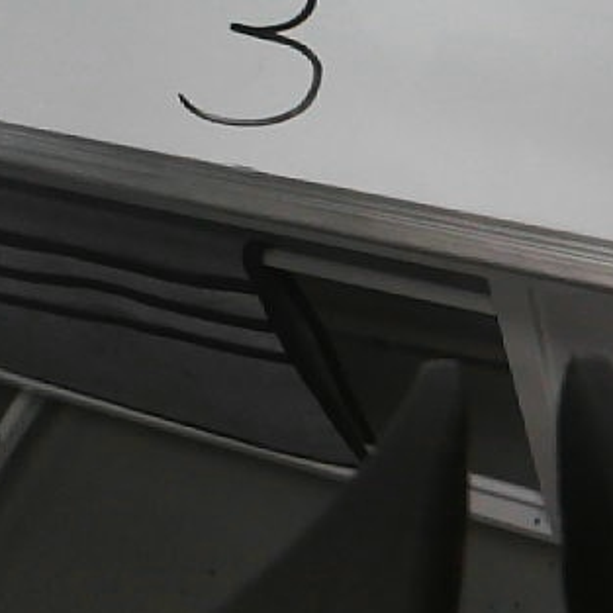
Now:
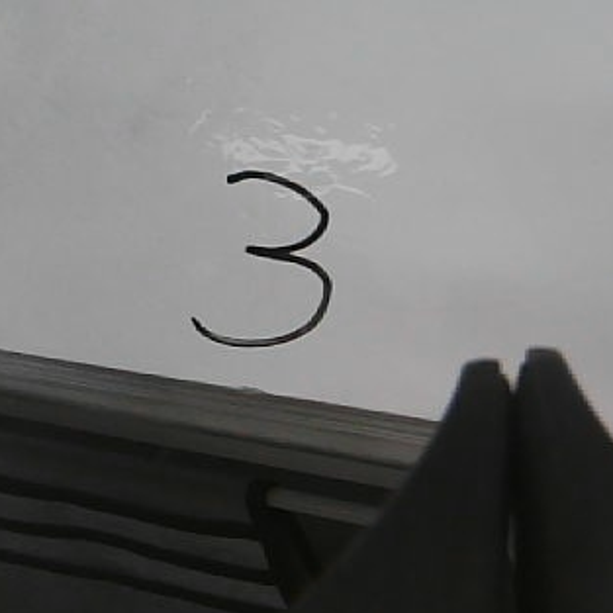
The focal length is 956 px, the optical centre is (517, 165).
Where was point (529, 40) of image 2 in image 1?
out of view
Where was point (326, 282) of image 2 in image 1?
[315, 65]
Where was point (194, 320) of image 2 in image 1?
[182, 97]
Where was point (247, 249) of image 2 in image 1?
[232, 27]
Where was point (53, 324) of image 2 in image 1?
[36, 94]
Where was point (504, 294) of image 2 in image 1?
[499, 84]
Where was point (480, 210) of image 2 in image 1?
out of view
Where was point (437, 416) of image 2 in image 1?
[430, 199]
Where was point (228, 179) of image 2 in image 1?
out of view
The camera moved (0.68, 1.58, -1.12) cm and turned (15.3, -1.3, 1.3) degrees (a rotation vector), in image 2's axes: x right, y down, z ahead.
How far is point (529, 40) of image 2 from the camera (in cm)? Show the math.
In image 1: out of view, so can't triangulate
Estimated depth ≈ 35.5 cm
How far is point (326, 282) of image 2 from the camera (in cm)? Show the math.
In image 1: (315, 65)
Lens distortion: small
Without the rotation = (315, 65) rotated by (-15.3, 1.3, -1.3) degrees = (337, 326)
Parallax in y = 326 − 282 = 44 px
Pixels from centre = 326 − 165 = 161 px
Depth = (focal length × move down − pixels from centre × move ahead) / parallax = (956 × 1.58 − 161 × (-1.12)) / 44 = (1510.48 − (-180.32)) / 44 = 1690.8 / 44 = 38.4 cm
